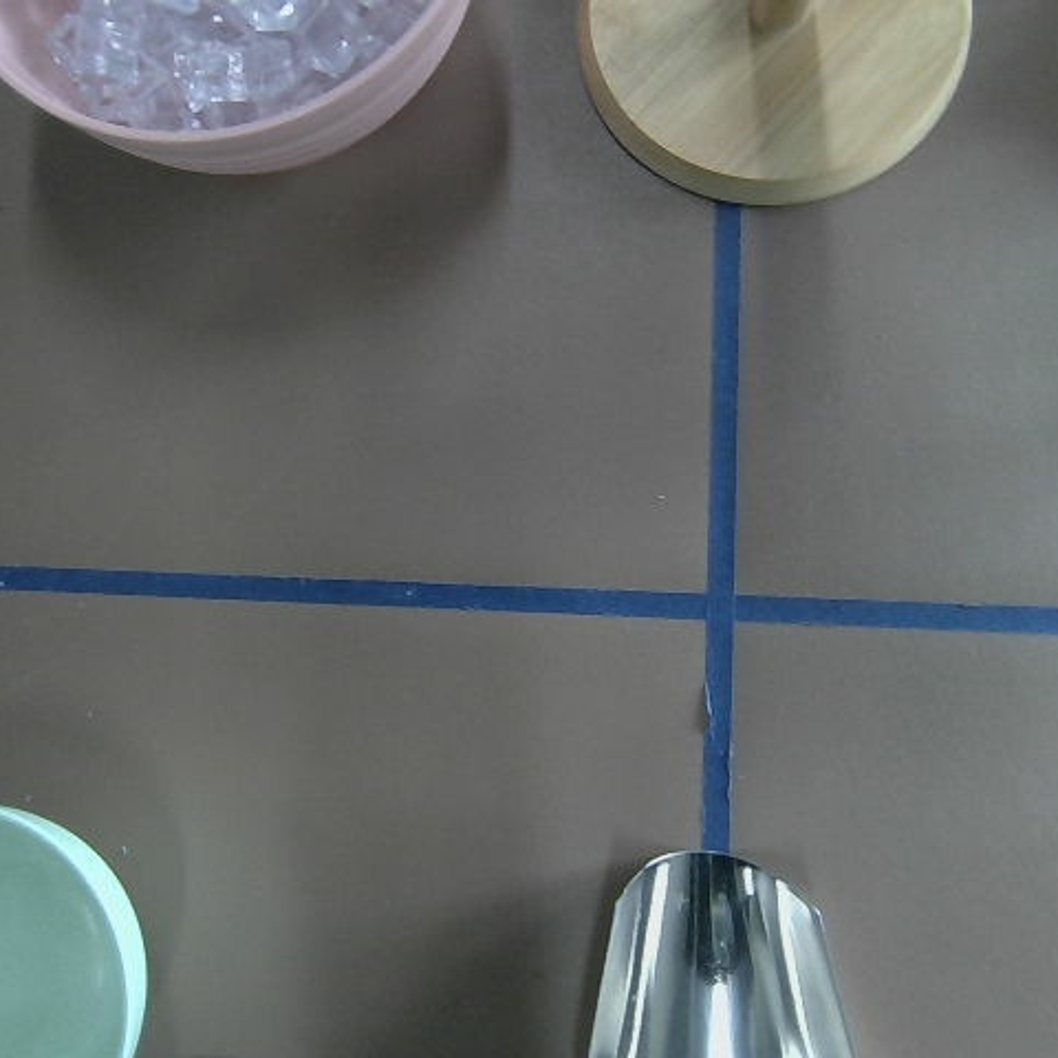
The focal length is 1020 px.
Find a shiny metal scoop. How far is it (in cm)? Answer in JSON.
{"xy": [717, 970], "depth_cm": 35.3}
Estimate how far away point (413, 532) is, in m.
0.402
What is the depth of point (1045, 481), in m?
0.378
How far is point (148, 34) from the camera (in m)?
0.400
